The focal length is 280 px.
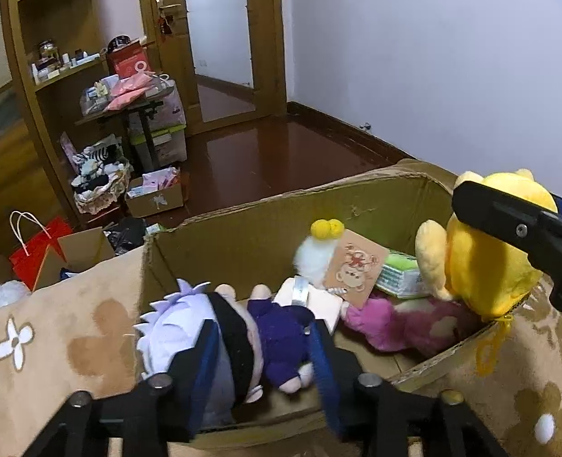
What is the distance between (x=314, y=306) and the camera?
7.85 inches

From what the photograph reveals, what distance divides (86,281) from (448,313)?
1.276ft

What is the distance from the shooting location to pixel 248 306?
0.168 meters

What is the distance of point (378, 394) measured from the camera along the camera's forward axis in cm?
6.4

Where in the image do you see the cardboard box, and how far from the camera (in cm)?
[250, 227], 21.1 cm

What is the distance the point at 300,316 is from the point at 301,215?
0.082 meters

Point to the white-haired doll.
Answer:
[223, 341]

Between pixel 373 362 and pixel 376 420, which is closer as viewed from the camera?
pixel 376 420

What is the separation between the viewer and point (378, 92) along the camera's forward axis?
4.255 feet

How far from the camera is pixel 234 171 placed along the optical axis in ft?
4.581

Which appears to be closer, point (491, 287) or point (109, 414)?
point (109, 414)

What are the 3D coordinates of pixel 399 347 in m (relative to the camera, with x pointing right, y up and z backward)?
(0.095, -0.091, -0.192)

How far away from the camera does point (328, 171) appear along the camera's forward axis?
54.66 inches

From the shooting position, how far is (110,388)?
189 mm

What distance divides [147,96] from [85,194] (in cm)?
45.2

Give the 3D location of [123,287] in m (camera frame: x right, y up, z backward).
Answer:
(-0.182, -0.065, -0.281)

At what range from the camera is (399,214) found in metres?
0.247

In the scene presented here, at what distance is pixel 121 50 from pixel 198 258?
1.485 meters

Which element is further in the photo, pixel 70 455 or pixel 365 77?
pixel 365 77
